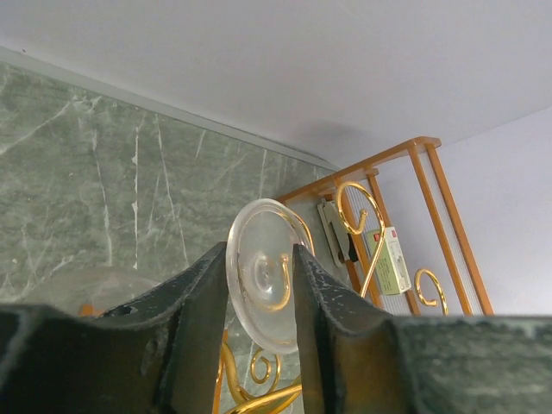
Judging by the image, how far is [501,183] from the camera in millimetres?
729

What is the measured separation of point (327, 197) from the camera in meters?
0.775

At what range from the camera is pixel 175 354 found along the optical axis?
7.2cm

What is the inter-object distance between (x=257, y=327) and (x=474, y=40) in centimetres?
54.6

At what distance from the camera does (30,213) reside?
38.5 cm

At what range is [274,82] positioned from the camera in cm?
54.6

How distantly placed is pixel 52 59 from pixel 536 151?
878 millimetres

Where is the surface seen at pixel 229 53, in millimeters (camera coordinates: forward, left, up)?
(474, 64, 221)

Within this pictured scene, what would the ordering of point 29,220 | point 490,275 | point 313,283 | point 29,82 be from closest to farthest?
point 313,283, point 29,220, point 29,82, point 490,275

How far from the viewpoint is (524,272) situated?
2.229 ft

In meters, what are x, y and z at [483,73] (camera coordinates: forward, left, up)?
(0.565, -0.353, 0.230)

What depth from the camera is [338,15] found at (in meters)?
0.427

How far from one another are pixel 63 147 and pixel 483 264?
816 millimetres

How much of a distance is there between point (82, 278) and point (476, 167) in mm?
804

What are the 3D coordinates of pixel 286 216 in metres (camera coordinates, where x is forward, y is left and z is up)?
(0.173, -0.006, -0.004)

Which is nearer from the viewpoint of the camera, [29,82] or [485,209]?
[29,82]

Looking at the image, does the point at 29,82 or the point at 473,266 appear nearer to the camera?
the point at 29,82

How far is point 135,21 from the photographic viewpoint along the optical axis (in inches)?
16.04

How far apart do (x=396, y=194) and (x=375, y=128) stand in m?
0.249

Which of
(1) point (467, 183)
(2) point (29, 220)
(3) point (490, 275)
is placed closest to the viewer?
(2) point (29, 220)

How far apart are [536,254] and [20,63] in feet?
3.036

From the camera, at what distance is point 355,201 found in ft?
1.994

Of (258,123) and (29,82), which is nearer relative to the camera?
(29,82)
